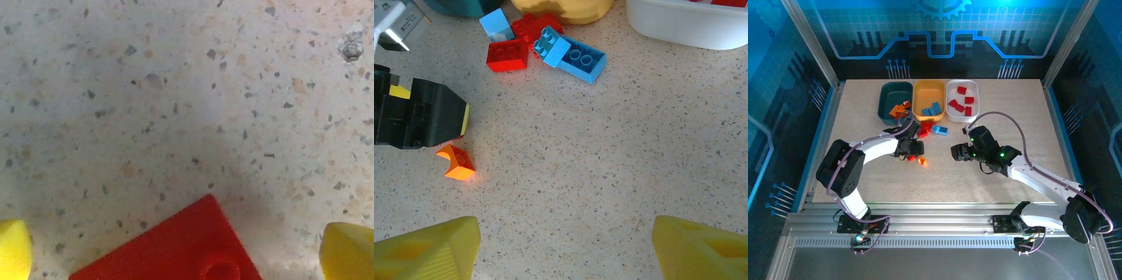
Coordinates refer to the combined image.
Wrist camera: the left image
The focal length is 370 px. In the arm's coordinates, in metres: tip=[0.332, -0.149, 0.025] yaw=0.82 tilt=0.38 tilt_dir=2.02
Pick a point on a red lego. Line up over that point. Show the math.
Red lego: at (179, 277)
Where the gripper would land: (169, 221)
Error right in the picture: about 0.002 m
Error up in the picture: about -0.014 m
Picture right, in the arm's axes = (cos(yaw), sin(yaw)) = (cos(0.82), sin(0.82)) = (0.682, 0.731)
Picture up, in the arm's axes = (-sin(yaw), cos(yaw)) = (-0.731, 0.682)
Move = error right * picture right + error up * picture up = 0.002 * (0.682, 0.731) + (-0.014) * (-0.731, 0.682) = (0.012, -0.008) m
Target = tip + move = (0.332, -0.149) + (0.012, -0.008) = (0.344, -0.157) m
Length of the move = sqrt(0.012^2 + (-0.008)^2) = 0.014 m
Lined up already (within 0.02 m)? 0.014 < 0.02, so yes
